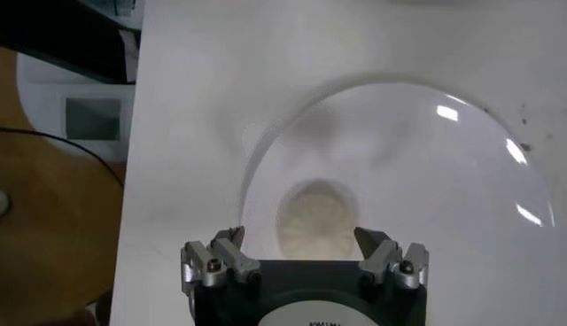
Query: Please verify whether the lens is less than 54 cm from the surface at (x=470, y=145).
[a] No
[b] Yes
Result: b
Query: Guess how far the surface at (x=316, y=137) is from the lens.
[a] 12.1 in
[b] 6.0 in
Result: a
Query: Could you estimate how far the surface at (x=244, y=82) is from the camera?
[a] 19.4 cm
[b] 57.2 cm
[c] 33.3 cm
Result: c
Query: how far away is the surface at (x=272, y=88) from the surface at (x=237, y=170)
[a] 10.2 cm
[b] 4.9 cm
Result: a
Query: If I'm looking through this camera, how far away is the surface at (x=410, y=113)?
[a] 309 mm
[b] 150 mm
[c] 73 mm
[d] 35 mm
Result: a
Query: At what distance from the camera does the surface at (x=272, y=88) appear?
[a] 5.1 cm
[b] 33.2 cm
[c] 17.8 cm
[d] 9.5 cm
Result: b
